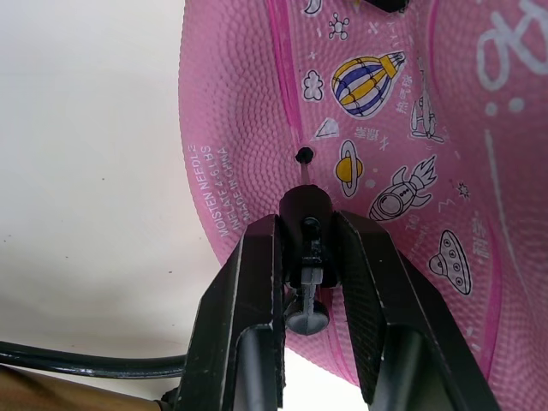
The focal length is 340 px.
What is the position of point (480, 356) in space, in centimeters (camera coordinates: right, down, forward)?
(5.2, 3.8, 8.3)

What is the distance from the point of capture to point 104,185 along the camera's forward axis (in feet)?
0.513

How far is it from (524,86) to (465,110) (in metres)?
0.013

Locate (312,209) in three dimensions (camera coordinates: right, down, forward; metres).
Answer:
(0.011, 0.002, 0.094)

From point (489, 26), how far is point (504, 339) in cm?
7.0

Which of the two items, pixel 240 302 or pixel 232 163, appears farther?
pixel 232 163

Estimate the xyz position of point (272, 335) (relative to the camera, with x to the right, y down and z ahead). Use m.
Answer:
(0.000, 0.024, 0.060)

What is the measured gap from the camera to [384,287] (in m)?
0.065

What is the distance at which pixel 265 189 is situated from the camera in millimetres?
107

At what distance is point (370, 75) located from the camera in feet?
0.335

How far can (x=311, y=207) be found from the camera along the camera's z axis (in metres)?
0.094

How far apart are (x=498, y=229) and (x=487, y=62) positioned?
0.119 feet

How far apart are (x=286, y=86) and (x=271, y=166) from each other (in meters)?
0.024

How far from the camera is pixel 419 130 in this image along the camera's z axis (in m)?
0.101

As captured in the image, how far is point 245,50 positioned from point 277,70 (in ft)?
0.035

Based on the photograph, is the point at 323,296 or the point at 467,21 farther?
the point at 323,296

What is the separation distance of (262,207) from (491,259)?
6.5 cm

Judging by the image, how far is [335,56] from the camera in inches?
3.90

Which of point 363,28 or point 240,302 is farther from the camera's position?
point 363,28

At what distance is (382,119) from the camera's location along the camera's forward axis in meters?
0.105

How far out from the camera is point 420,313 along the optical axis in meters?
0.061
